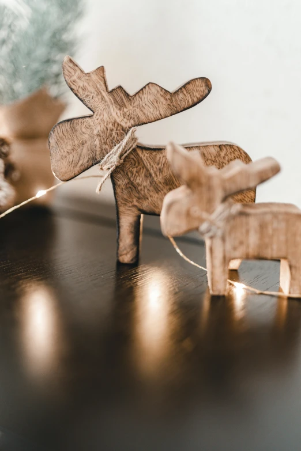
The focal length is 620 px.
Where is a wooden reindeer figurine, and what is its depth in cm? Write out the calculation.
Pixel: (142, 160)
Edge pixels: (63, 72), (251, 201)
Size in the image = √((251 - 63)² + (201 - 72)²) = 228 px
Actual size ≈ 17.5 cm
Distance from the camera = focal length · actual size / size in the image = 620 · 17.5 / 228 = 47.6 cm
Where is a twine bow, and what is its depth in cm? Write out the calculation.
Pixel: (117, 156)
Edge pixels: (96, 192), (136, 128)
Size in the image = √((136 - 96)² + (192 - 128)²) = 75 px
Actual size ≈ 5.7 cm
Distance from the camera = focal length · actual size / size in the image = 620 · 5.7 / 75 = 47.1 cm
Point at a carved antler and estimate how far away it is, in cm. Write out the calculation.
Pixel: (136, 102)
Edge pixels: (68, 86), (200, 101)
Size in the image = √((200 - 68)² + (101 - 86)²) = 133 px
Actual size ≈ 10.1 cm
Distance from the camera = focal length · actual size / size in the image = 620 · 10.1 / 133 = 47.1 cm
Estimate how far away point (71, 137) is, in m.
0.472
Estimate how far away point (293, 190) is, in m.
0.582
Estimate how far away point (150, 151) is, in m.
0.479
